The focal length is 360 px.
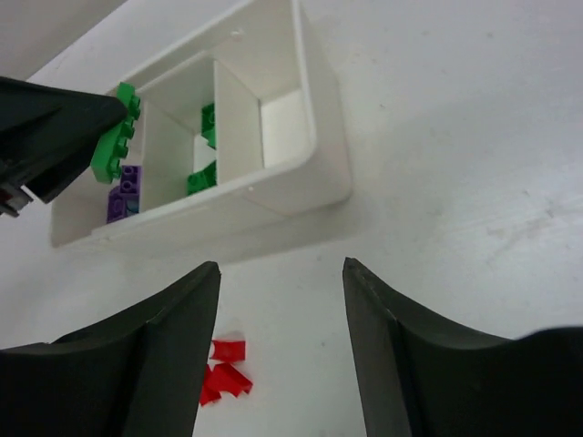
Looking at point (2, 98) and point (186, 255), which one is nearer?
point (2, 98)

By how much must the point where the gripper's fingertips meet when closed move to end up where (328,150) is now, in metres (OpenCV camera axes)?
(0.027, -0.063, 0.073)

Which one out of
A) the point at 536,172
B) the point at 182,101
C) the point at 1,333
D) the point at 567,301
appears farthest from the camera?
the point at 1,333

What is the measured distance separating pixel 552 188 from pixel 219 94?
239 mm

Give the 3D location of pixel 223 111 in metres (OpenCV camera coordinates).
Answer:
(-0.055, -0.086, 0.283)

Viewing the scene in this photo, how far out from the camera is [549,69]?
0.230 meters

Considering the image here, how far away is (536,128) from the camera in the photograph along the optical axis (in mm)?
227

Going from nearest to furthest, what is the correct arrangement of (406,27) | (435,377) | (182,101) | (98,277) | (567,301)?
(435,377) → (567,301) → (406,27) → (182,101) → (98,277)

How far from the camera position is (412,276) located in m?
0.244

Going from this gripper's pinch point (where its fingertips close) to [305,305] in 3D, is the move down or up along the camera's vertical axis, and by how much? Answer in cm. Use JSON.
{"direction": "down", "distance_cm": 4.6}

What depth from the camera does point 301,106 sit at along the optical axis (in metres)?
0.321

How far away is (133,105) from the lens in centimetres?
24.3

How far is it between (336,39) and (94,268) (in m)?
0.369

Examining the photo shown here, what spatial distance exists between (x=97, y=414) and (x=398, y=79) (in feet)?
0.950

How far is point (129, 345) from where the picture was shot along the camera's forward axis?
70mm

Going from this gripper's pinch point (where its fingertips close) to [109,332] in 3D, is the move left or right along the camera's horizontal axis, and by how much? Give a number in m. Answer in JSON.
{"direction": "left", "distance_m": 0.035}

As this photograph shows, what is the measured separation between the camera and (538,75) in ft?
0.765

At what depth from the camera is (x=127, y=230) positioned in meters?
0.274

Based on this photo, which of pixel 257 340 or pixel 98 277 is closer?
pixel 257 340

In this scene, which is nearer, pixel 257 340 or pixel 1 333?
pixel 257 340

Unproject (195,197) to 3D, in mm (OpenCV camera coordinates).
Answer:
(-63, -16, 233)

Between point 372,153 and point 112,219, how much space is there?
25.8 cm

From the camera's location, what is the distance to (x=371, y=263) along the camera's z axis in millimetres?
260

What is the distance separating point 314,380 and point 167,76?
274 mm

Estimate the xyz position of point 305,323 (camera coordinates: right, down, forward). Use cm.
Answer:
(0.9, 7.8, 27.5)

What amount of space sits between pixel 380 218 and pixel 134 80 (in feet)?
0.786

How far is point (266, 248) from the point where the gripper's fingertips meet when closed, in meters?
0.161
